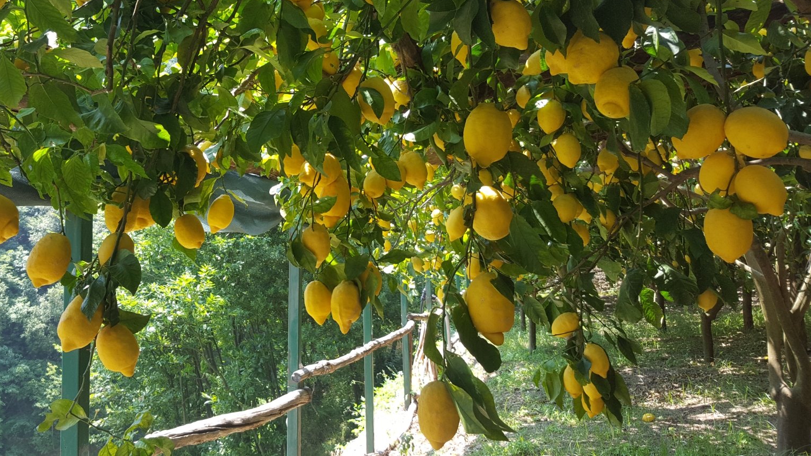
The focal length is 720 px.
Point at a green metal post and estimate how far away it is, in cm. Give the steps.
Location: (76, 355)
Endpoints: (74, 454), (78, 217)
Span in the image = √((78 − 74)² + (454 − 217)²) = 237 px
True span ≈ 81.7 cm
Depth = focal length × true span / span in the image = 720 × 81.7 / 237 = 248.2 cm
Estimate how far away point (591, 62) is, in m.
0.978
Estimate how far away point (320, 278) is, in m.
1.328
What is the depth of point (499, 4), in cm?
93.5
